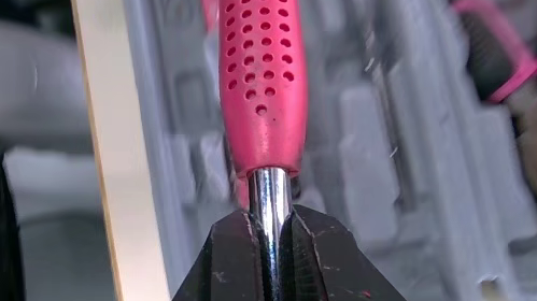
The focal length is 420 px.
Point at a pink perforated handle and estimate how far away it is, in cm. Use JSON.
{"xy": [262, 52], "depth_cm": 10.2}
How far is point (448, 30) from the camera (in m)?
0.17
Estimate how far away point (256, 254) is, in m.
0.07
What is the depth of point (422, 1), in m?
0.17
